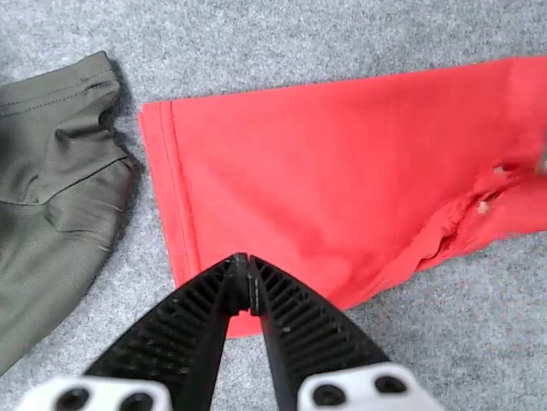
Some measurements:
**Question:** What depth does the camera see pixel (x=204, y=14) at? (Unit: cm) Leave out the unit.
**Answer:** 25.8

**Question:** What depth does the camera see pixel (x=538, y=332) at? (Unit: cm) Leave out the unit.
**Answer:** 26.5

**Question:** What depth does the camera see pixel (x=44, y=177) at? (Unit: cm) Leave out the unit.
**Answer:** 24.5

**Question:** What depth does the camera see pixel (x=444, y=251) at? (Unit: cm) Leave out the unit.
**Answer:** 25.3

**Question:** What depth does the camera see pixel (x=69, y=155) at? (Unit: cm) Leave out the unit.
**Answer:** 24.5

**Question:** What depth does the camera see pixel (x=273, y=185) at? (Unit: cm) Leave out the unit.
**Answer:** 25.6

